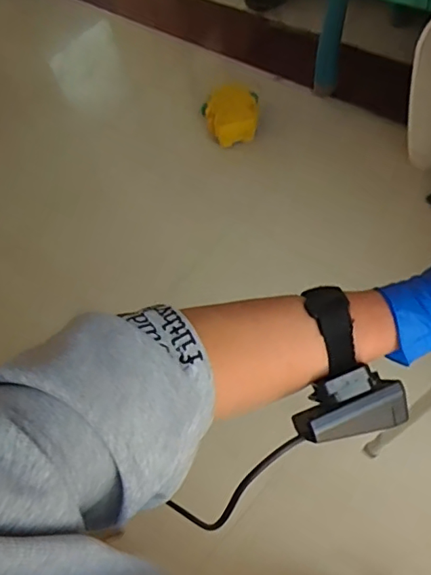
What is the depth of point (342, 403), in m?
0.316
